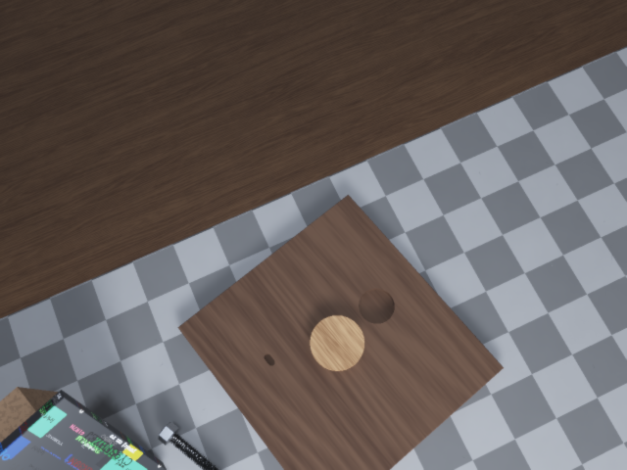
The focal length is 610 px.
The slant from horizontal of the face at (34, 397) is 90 deg.
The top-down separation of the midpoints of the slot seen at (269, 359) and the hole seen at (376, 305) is 4.3 inches.
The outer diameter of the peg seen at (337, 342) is 1.9 inches.
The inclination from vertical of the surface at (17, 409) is 90 deg.
